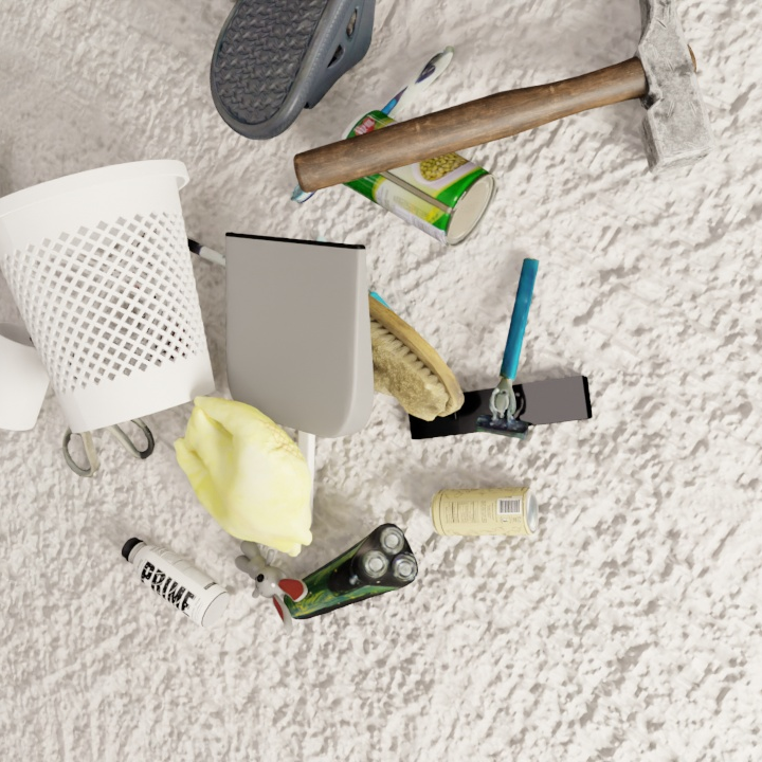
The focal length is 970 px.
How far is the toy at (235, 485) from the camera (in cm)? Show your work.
Opposite edges: (191, 412), (311, 542)
Physical span parallel to the image plane ≈ 15.4 cm
Span in pixels = √((311 - 191)² + (542 - 412)²) = 177 px
Distance from the camera = focal length · physical span / span in pixels = 970 · 15.4 / 177 = 84.4 cm
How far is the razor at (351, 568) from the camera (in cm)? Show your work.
Opposite edges: (285, 606), (411, 547)
Physical span parallel to the image plane ≈ 11.9 cm
Span in pixels = √((411 - 285)² + (606 - 547)²) = 139 px
Distance from the camera = focal length · physical span / span in pixels = 970 · 11.9 / 139 = 83.0 cm
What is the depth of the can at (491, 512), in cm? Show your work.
Opposite edges: (430, 514), (538, 510)
Physical span parallel to the image plane ≈ 8.7 cm
Span in pixels = √((538 - 430)² + (514 - 510)²) = 108 px
Distance from the camera = focal length · physical span / span in pixels = 970 · 8.7 / 108 = 78.1 cm
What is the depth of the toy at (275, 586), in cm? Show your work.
Opposite edges: (241, 542), (290, 631)
Physical span parallel to the image plane ≈ 9.0 cm
Span in pixels = √((290 - 241)² + (631 - 542)²) = 102 px
Distance from the camera = focal length · physical span / span in pixels = 970 · 9.0 / 102 = 85.6 cm
